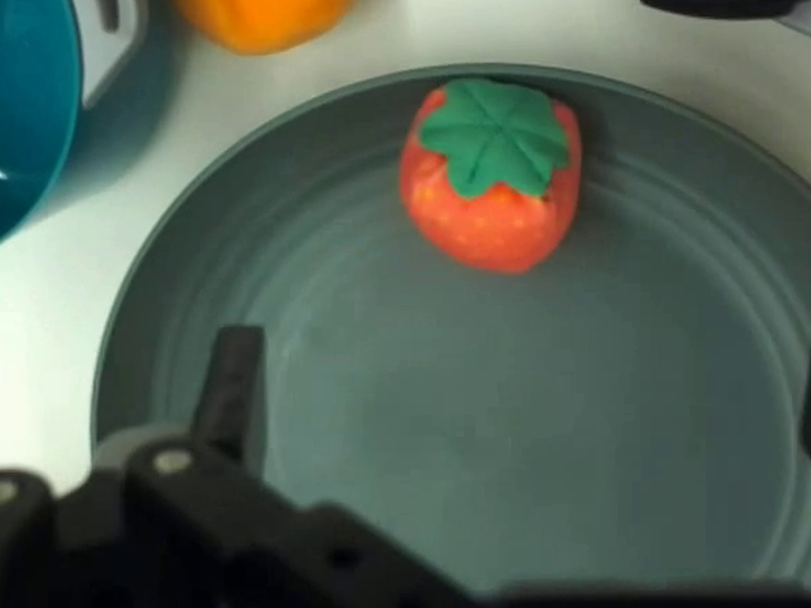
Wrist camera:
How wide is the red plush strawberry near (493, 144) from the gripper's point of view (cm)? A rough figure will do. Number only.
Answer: 5
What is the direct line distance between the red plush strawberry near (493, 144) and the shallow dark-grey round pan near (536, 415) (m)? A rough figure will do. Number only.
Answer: 0.11
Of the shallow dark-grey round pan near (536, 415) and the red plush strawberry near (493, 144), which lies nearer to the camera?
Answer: red plush strawberry
